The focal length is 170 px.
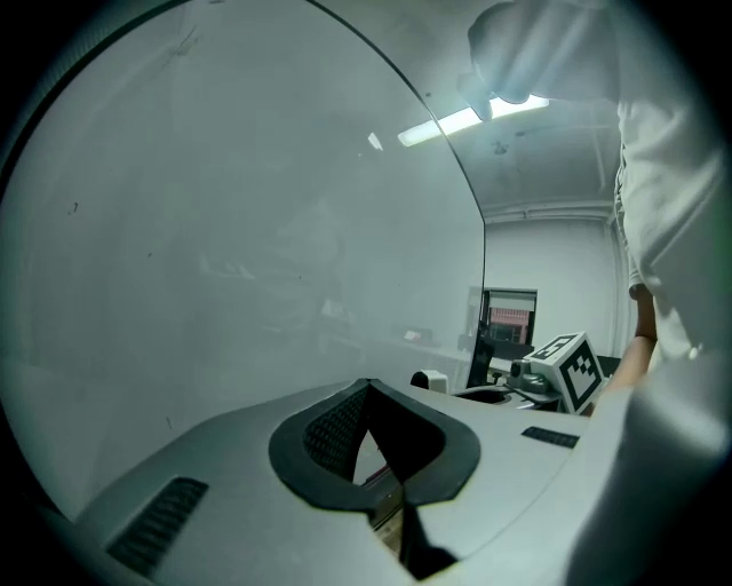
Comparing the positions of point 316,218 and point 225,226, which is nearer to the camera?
point 225,226

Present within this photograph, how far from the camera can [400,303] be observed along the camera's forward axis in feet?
0.808

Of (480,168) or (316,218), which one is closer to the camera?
(316,218)

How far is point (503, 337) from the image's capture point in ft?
7.244

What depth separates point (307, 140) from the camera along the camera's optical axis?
12.7cm

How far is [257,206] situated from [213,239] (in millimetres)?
40

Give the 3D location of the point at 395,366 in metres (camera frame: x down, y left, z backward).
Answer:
(0.113, -0.044, -0.250)

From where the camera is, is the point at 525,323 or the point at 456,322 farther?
the point at 525,323

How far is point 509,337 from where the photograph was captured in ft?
7.020

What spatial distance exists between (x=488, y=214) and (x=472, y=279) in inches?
94.20

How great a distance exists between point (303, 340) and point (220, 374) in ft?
0.234

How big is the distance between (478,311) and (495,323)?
2.219m

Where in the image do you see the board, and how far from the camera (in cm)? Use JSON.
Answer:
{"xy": [228, 228], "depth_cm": 9.6}

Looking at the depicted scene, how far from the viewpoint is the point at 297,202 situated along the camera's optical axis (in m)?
0.131

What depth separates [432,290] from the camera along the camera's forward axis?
12.73 inches

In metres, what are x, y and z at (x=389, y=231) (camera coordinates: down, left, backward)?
(-0.080, -0.030, -0.218)

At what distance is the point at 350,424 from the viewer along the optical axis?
8.7 centimetres

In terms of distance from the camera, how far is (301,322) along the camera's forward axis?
14.1cm
